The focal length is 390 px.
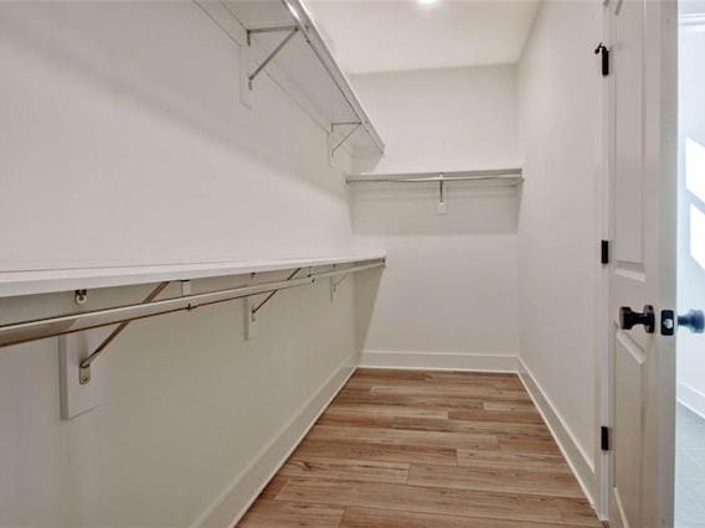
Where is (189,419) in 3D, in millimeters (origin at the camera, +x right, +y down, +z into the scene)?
(-498, 477, 1215)

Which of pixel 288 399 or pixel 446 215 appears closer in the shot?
pixel 288 399

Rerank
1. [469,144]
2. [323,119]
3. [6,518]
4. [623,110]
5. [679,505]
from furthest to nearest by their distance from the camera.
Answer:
1. [469,144]
2. [323,119]
3. [679,505]
4. [623,110]
5. [6,518]

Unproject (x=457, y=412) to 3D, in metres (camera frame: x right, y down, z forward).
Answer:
(0.65, 0.92, 2.38)

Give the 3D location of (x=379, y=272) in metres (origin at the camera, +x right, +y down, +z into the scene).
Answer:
(0.23, 0.07, 3.29)

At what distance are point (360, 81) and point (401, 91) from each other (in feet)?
1.19

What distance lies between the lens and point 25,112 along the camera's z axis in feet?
2.37

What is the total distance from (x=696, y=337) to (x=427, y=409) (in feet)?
5.16

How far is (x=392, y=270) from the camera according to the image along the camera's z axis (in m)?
3.27

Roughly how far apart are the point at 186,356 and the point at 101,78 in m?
0.76

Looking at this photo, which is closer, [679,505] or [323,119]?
[679,505]

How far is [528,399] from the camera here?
253 centimetres

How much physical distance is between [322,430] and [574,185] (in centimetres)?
179

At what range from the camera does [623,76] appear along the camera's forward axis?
3.54 feet

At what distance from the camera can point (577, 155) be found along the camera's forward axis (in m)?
1.61

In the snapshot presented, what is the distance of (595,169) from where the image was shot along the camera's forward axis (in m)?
1.39

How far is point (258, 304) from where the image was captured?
161 cm

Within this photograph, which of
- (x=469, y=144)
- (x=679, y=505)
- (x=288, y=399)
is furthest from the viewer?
(x=469, y=144)

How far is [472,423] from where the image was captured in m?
2.22

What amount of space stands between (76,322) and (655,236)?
3.68ft

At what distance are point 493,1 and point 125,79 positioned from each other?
2.17 metres

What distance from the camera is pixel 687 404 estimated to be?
2.33 meters

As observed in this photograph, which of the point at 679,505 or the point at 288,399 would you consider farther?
the point at 288,399
